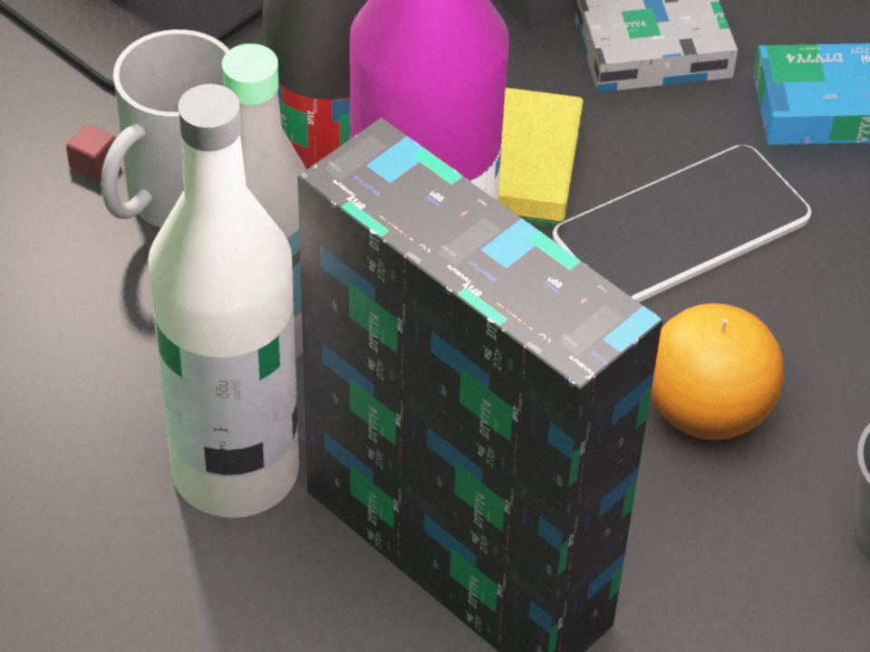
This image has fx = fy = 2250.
### How far away does the box at (654, 42) sit from the point where this was shot? Tell me briefly.
Estimated at 5.1 ft.

### what depth is the sponge at (538, 154) at
Tell me briefly.
Roughly 4.8 ft.

### What's the straight distance from the sponge at (538, 154) over to the phone at (685, 223)? Answer in a sentence.
It's about 0.3 ft.

### Figure out the depth difference between the cube at (89, 150) and the closer spot at (246, 372)
Tell me briefly.
0.8 ft, approximately.

